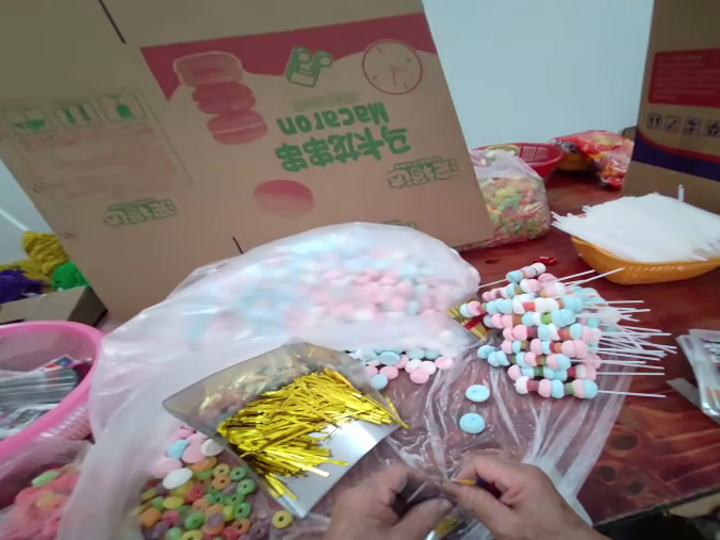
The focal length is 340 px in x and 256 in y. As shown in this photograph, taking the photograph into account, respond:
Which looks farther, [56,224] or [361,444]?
[56,224]

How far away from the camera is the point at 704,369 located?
310 millimetres

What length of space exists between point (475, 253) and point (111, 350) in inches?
24.49

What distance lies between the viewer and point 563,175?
3.512 feet

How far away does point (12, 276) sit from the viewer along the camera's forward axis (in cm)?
210.2

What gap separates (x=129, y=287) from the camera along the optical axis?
689mm

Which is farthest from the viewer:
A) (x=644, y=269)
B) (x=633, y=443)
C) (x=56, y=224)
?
(x=56, y=224)

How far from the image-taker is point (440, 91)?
0.66m

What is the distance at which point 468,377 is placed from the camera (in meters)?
0.41

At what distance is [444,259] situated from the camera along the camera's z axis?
1.664 feet

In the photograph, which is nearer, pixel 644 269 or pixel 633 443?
pixel 633 443

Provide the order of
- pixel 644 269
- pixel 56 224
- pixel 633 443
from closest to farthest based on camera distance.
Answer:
pixel 633 443 < pixel 644 269 < pixel 56 224

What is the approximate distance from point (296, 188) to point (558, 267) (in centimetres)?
52.4

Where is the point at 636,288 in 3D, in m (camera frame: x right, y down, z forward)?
(0.466, 0.038, 0.498)

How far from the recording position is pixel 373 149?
66.1 centimetres

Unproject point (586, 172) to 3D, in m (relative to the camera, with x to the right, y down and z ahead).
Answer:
(0.748, -0.425, 1.076)

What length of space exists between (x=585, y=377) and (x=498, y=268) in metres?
0.34

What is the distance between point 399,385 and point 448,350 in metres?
0.09

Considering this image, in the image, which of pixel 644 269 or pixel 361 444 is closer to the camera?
pixel 361 444

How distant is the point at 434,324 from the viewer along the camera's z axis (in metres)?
0.46

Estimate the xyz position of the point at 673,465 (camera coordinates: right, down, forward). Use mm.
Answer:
(309, 255, 249)

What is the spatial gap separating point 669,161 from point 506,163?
324 millimetres

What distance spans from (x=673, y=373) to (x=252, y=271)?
1.965 feet
